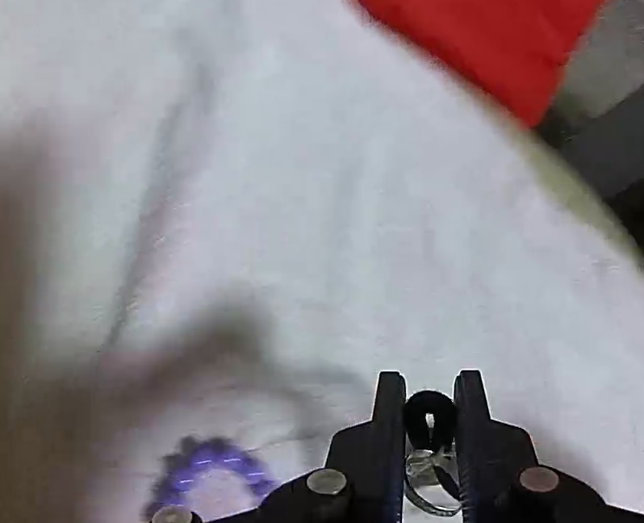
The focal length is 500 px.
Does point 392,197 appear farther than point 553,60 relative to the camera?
No

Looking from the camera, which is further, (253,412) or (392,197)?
(392,197)

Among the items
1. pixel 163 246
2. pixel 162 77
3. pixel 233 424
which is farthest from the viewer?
pixel 162 77

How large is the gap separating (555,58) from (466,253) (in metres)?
0.508

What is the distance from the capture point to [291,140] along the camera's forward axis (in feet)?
0.915

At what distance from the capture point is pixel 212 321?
0.617ft

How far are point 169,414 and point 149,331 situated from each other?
1.21 inches

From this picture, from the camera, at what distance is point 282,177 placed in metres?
0.257

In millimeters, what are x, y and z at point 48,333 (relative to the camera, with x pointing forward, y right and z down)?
(151, -95, 24)

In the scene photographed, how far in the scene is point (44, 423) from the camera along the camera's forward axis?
0.442ft

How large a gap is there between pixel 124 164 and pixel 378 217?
14.4 cm

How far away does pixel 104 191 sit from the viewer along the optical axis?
19.3cm

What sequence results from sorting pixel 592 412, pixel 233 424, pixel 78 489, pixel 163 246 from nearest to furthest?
1. pixel 78 489
2. pixel 233 424
3. pixel 163 246
4. pixel 592 412

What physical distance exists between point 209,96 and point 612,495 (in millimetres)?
345

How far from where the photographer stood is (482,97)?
59.8 centimetres

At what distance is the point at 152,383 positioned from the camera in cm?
16.1

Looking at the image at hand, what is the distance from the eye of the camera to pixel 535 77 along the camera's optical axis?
63.6 centimetres

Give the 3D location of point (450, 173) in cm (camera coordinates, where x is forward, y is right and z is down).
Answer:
(36.0, 9.6, -6.7)

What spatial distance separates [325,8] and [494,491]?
1.353ft

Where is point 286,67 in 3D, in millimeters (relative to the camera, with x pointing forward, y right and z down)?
(320, -28, -131)

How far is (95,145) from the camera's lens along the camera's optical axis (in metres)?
0.203

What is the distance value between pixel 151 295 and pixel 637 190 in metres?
1.122

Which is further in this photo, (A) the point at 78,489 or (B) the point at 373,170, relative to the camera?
(B) the point at 373,170
